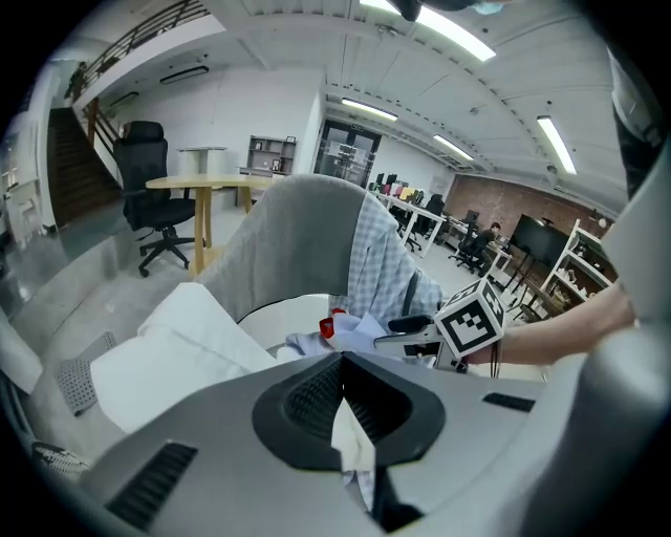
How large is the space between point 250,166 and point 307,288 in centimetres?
326.8

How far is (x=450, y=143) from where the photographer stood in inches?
99.38

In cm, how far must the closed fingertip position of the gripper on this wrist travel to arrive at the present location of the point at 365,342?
19.6

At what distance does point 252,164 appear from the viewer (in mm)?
2397

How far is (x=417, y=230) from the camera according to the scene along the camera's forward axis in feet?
8.58

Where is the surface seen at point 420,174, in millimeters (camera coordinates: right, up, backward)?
(2733, 3259, -4385)

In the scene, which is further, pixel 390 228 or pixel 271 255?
pixel 390 228

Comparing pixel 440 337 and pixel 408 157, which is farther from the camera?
pixel 408 157

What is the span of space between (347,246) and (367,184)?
5.31m

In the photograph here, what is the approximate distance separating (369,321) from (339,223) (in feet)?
0.70

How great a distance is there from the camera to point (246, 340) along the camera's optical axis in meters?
0.20

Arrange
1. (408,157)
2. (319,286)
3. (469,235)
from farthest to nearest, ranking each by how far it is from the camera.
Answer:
(408,157) > (469,235) > (319,286)

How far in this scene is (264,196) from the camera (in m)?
0.25

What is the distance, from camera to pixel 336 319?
328 millimetres

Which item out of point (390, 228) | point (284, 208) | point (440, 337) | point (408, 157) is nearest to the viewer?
point (440, 337)

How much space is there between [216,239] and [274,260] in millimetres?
1648

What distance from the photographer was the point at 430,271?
2.19 metres

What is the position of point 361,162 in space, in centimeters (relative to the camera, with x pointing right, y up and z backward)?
(72.6, 349.4, -434.9)

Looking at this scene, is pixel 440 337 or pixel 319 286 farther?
pixel 319 286

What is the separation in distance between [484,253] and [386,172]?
3.60 meters

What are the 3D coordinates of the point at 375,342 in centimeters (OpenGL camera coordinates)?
(6.7, -12.4, -26.6)

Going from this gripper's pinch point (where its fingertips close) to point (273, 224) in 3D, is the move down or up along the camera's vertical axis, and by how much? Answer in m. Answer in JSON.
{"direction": "up", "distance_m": 0.139}

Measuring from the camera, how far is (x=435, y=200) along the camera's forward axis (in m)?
2.51

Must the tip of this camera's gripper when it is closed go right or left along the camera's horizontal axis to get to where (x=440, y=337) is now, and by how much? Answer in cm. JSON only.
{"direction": "right", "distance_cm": 13.0}

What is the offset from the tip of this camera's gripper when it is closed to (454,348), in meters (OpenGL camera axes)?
(0.137, -0.041, -0.050)

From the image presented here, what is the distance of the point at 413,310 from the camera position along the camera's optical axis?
0.32 metres

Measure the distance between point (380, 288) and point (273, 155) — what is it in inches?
126.66
